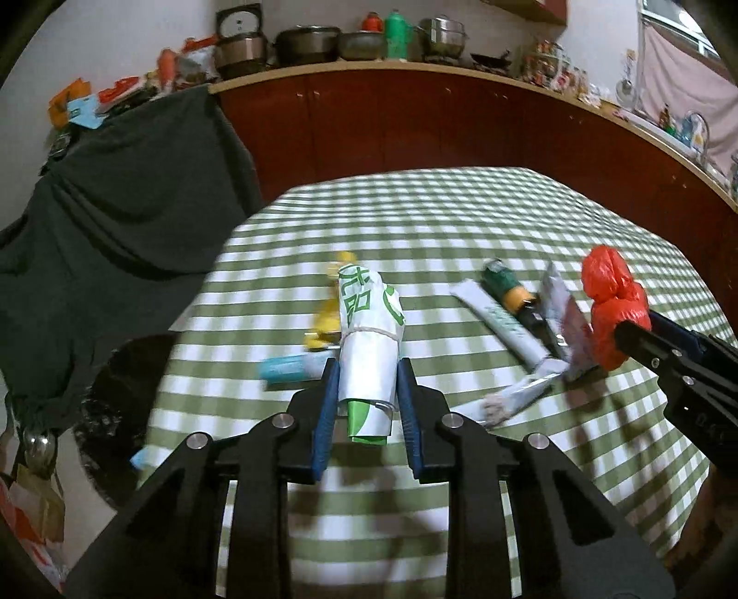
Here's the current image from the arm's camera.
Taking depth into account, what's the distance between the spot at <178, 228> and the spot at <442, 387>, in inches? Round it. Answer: 50 in
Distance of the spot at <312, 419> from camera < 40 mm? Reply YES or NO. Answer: NO
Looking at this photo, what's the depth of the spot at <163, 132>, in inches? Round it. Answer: 29 in
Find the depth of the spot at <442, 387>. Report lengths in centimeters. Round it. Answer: 17 cm
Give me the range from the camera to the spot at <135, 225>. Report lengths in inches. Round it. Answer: 35 in
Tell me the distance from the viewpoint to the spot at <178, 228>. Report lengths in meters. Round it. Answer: 1.01 m
